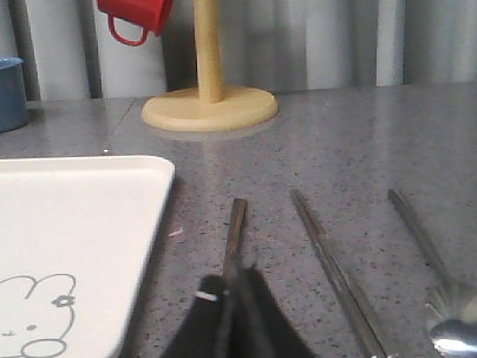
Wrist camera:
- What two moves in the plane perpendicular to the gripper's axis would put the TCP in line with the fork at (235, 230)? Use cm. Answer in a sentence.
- To line the gripper up with the fork at (235, 230) in its own frame, it should move 0.3 centimetres right and 10.2 centimetres down.
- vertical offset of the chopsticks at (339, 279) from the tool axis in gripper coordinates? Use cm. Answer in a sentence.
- Move the gripper 9.7 centimetres down.
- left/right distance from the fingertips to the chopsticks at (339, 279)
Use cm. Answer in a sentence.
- That's 5.7 centimetres right.
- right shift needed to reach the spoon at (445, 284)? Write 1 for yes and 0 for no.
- 1
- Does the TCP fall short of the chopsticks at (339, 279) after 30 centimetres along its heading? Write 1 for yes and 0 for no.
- 0
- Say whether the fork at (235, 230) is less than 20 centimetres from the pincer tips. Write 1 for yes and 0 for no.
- 0
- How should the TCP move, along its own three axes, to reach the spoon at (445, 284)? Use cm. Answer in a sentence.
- You'd move 11.2 centimetres right, 9.8 centimetres down and 16.5 centimetres forward.
